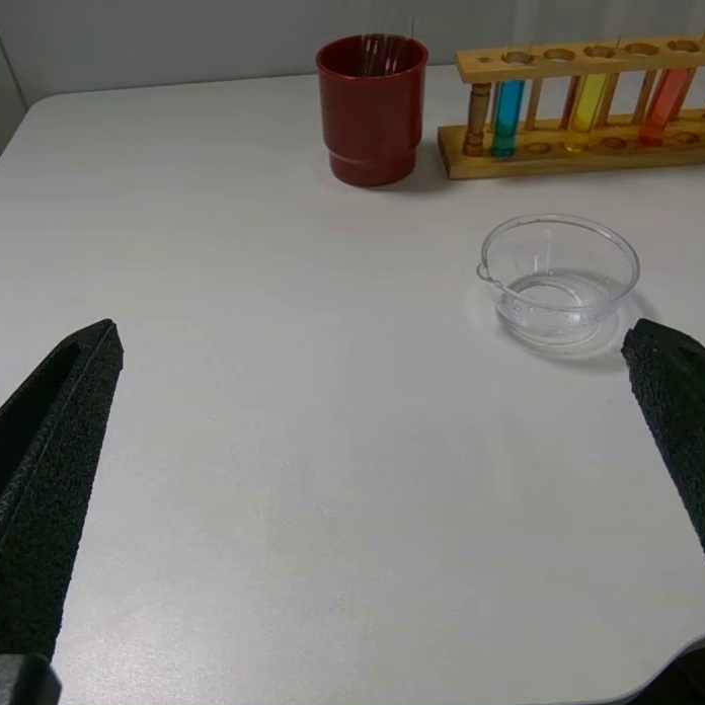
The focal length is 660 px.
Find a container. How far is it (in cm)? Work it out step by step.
Pixel: (559, 276)
Opposite edges: (481, 246), (618, 308)
Apparent size = sqrt((618 - 481)**2 + (308 - 246)**2) = 150 px
Physical size ~ 9.9 cm
Distance = focal length * physical size / apparent size = 660 * 9.9 / 150 = 43.6 cm
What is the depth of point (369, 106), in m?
0.464
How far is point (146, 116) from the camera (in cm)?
62.0
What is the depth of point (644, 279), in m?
0.417
